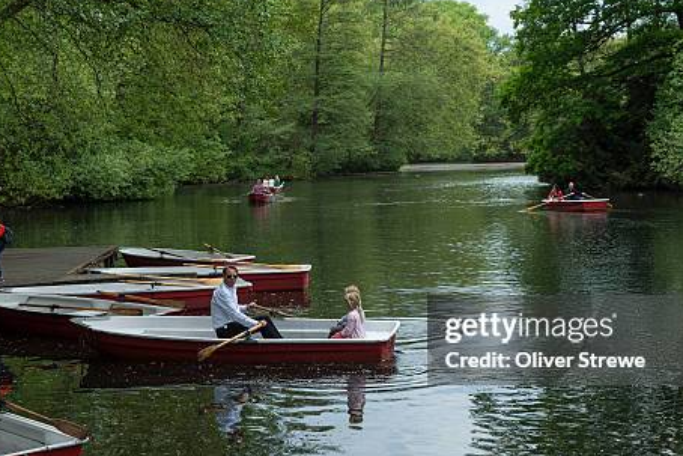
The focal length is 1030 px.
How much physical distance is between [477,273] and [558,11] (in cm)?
2754

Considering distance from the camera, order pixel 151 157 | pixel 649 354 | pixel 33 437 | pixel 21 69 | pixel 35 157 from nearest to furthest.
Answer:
pixel 33 437 → pixel 649 354 → pixel 21 69 → pixel 35 157 → pixel 151 157

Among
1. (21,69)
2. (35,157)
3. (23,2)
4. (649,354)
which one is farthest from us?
(35,157)

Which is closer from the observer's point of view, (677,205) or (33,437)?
(33,437)

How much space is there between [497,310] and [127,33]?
940 cm

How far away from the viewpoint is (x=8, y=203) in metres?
47.2

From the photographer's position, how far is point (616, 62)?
5110 centimetres

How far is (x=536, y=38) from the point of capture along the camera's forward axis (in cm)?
5006

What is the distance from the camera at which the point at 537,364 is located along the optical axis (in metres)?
15.1

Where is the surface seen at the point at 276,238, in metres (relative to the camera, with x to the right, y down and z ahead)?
(-2.19, 0.35, 34.35)

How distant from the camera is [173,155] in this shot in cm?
5891

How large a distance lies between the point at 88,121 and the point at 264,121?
4892cm

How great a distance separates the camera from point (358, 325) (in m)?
15.2

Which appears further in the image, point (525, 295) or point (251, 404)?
point (525, 295)

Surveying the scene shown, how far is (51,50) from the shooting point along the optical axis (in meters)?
21.6

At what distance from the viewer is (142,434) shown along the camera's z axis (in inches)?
461

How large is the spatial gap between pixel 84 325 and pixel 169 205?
3703cm

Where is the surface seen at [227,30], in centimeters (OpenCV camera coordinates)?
(-232, -402, 2101)

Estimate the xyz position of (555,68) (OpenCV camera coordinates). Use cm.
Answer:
(1048, -779, 5026)

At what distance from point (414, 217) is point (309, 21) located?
40.3 meters

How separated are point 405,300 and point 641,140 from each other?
115ft

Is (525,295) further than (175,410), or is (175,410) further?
(525,295)

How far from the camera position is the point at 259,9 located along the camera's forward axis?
21.5 m
